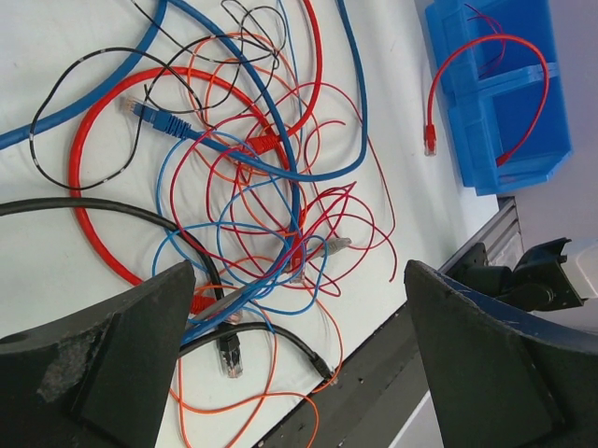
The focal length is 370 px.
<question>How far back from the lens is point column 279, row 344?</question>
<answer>309 millimetres.</answer>
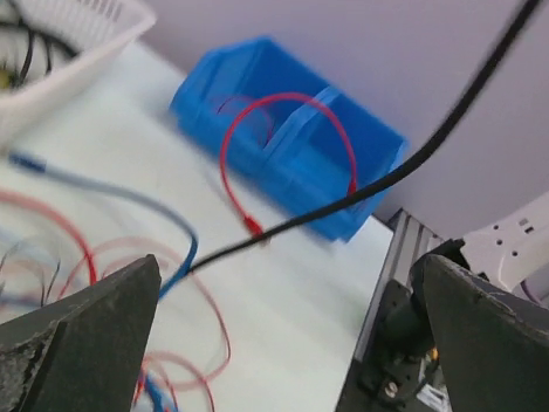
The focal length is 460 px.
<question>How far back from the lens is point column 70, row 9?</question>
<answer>630 millimetres.</answer>
